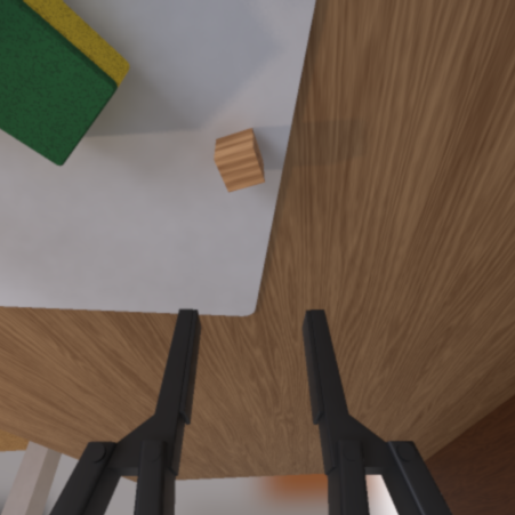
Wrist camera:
How far is it, along the gripper's heading, from the fingertips to the sponge @ (11, 64)? (Unit: centimeters) Tell me briefly.
Approximately 10.1 cm.

How much lateral travel brings the tool tip in line with the block @ (239, 160)? (Unit: centimeters) Tell me briefly.
0.8 cm to the left or so.

By how much should the gripper move forward to bring its tips level with the block @ (239, 160)? (Unit: centimeters) Answer in a sentence.
The block @ (239, 160) is 11.2 cm ahead.

Where's the sponge @ (11, 64) relative to the claw, left or right? Tell me briefly.
Left, judging by the image.

Is the point at (138, 122) at a distance of less than 26 cm from the tips of the gripper fingers? True or false?
True.

Is the arm lined up on the point at (144, 139), give or take 3.5 cm? True or false?
False.

Along the direction of approach, how far does the point at (110, 103) lie ahead of the tips? (Unit: centimeters) Tell me briefly.
Something like 13.6 cm.

Estimate the left/right move needed to align the gripper with the point at (110, 103). (Unit: centimeters) Tell me briefly.
About 8.5 cm to the left, I think.

